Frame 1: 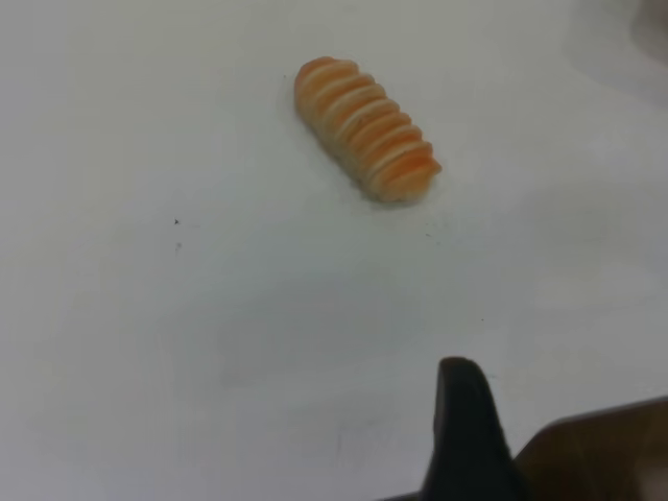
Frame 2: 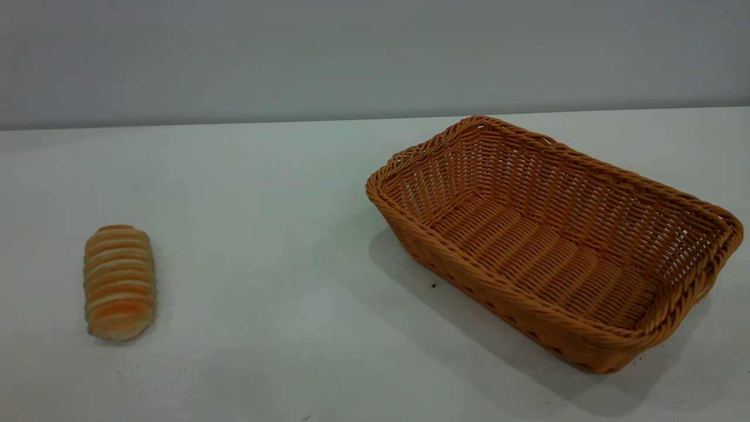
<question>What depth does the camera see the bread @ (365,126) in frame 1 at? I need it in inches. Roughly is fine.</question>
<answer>Maybe 18 inches.</answer>
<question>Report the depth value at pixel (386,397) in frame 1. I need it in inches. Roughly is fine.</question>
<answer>16 inches, roughly.</answer>
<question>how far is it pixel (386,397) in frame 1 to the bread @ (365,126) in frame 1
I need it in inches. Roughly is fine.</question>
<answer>Straight line: 8 inches.</answer>
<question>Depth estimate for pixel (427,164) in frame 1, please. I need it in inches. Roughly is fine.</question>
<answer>It's 18 inches away.</answer>
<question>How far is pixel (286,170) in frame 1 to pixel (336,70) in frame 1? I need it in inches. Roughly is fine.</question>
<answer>I get 3 inches.</answer>
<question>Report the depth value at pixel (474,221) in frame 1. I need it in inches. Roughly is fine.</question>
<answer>The camera is 19 inches from pixel (474,221) in frame 1.</answer>
